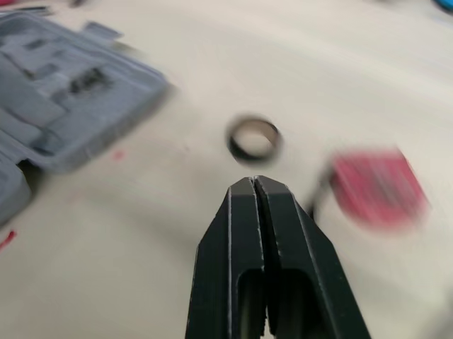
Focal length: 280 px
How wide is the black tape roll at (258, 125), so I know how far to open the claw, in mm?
44
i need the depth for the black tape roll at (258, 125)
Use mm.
237
